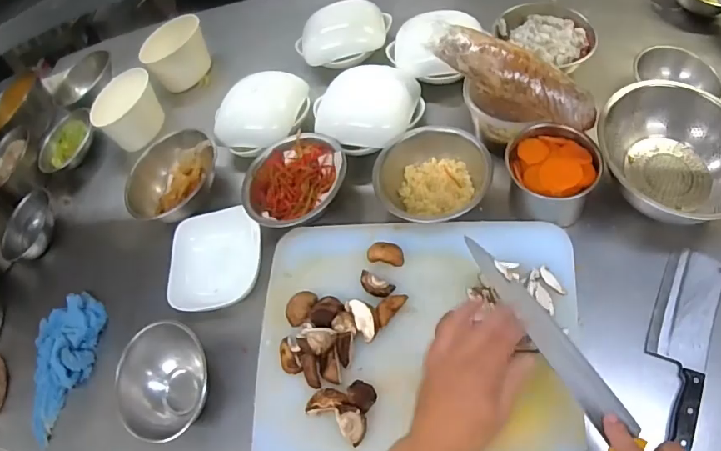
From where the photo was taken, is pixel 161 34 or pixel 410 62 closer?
pixel 410 62

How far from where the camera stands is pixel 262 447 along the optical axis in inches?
23.31

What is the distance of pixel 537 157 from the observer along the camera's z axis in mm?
636

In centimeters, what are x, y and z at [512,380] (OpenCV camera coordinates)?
(13.5, 14.1, 43.8)

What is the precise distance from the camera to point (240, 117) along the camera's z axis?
81.5 centimetres

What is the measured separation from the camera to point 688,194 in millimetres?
611

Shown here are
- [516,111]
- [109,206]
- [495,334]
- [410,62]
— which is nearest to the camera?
[495,334]

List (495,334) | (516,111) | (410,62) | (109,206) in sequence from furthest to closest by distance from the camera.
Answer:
1. (109,206)
2. (410,62)
3. (516,111)
4. (495,334)

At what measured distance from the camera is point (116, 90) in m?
0.923

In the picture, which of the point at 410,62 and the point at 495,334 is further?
the point at 410,62

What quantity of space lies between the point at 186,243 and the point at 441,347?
445 millimetres

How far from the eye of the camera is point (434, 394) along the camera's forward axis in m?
0.434

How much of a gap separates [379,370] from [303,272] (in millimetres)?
170

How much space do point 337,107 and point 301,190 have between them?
0.451 feet

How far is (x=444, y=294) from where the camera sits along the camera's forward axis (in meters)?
0.606

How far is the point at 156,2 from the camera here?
210.7 centimetres

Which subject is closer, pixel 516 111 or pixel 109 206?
pixel 516 111

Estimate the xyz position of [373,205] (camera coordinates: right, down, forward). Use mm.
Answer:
(19, -31, 805)

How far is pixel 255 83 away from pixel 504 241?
1.564 ft

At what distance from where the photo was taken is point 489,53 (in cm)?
65.3

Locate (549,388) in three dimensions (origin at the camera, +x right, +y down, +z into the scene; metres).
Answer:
(0.186, 0.164, 0.472)

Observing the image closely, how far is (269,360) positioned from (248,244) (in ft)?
0.566

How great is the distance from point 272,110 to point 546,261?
18.94 inches
